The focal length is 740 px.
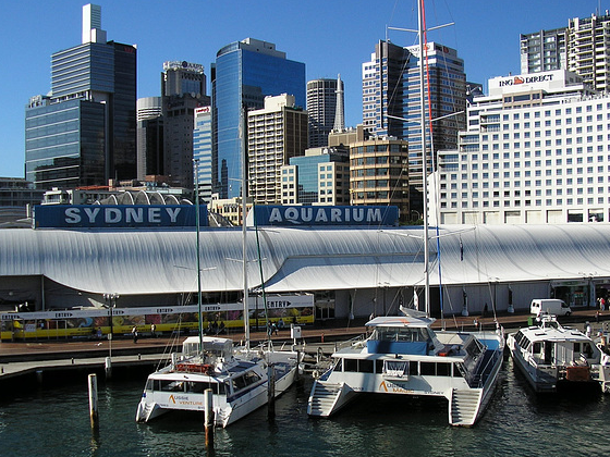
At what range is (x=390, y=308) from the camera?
211 ft

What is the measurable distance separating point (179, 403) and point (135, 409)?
459 centimetres

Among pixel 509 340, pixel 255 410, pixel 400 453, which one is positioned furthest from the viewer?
pixel 509 340

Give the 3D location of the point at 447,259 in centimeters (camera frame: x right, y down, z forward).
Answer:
(1322, 289, 6856)

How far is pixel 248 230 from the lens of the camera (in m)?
65.6

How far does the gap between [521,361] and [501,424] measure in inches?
456

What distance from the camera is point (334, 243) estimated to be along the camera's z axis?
67.2 metres

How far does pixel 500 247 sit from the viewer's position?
72.0 meters

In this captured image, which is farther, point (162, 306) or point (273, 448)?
point (162, 306)

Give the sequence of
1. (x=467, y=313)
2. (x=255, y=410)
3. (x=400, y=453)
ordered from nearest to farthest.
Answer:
(x=400, y=453) < (x=255, y=410) < (x=467, y=313)

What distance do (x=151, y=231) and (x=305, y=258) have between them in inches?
537

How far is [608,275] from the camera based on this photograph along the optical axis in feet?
237

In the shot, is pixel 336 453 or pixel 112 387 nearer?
pixel 336 453

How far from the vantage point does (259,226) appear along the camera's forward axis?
70464 mm

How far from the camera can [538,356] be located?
44.7m

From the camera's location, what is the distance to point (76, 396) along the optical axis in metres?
43.2

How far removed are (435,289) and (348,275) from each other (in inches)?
329

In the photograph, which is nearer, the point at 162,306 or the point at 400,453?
the point at 400,453

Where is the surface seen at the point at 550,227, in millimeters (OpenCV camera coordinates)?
(26052, -56, 78298)

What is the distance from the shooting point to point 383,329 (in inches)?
1615

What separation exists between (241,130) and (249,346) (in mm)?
14110

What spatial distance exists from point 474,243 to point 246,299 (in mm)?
32126

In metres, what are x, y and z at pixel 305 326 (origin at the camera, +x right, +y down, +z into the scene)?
(0.04, 7.90, 58.99)
